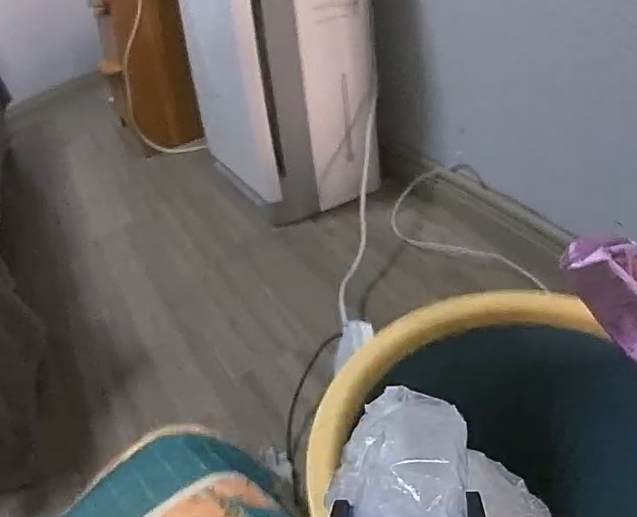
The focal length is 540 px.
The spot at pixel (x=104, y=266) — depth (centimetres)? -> Depth: 98.8 centimetres.
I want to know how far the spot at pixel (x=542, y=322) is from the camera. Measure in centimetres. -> That's 32.8 centimetres.
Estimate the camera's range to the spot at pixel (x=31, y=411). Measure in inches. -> Somewhere near 26.4 inches.
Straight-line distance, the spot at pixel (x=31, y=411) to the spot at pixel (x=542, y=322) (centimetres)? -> I get 67.6 centimetres.
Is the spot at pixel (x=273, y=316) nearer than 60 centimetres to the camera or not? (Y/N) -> N.
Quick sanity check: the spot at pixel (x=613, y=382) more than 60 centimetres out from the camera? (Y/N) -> N.
